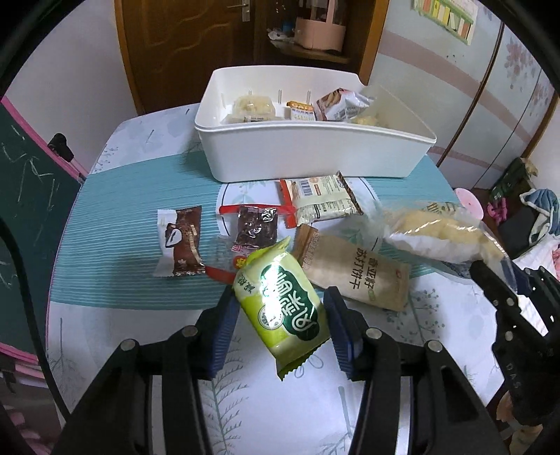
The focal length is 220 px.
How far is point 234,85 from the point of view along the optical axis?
1.072ft

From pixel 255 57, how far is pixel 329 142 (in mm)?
1249

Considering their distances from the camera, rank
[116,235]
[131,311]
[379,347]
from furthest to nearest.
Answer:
1. [116,235]
2. [131,311]
3. [379,347]

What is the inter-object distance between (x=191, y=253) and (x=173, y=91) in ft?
4.761

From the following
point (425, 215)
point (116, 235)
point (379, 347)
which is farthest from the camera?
point (116, 235)

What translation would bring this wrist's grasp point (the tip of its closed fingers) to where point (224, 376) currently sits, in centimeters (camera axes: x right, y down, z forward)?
(-4.5, 8.3, 2.0)

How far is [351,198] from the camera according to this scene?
0.717 ft

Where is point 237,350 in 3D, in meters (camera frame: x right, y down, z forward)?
(-0.035, 0.096, 0.164)

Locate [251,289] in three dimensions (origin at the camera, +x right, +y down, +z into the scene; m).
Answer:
(-0.013, 0.026, 0.105)

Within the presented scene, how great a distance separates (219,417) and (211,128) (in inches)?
10.30

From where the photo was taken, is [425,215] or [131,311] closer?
[425,215]

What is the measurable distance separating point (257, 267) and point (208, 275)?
105 mm

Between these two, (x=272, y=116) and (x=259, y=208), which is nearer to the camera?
(x=259, y=208)

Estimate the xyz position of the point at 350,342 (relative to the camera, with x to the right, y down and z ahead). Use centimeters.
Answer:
(2.6, 3.9, 6.9)

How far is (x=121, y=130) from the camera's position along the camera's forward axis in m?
0.333

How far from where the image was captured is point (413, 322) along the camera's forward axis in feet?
0.590

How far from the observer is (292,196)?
9.52 inches

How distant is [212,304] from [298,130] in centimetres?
18.6

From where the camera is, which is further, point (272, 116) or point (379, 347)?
point (272, 116)

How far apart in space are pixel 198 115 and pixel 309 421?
31.3 centimetres

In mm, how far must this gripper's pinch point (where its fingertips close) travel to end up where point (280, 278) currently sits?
27

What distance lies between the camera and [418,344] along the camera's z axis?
0.167 meters

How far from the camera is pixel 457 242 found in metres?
0.123

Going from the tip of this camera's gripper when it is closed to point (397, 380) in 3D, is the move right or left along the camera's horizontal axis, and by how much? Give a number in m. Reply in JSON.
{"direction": "right", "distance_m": 0.036}

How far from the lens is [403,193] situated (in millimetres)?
272

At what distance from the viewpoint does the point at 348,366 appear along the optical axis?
0.213 ft

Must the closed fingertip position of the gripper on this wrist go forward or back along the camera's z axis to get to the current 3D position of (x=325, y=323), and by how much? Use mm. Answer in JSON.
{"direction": "back", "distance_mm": 27}
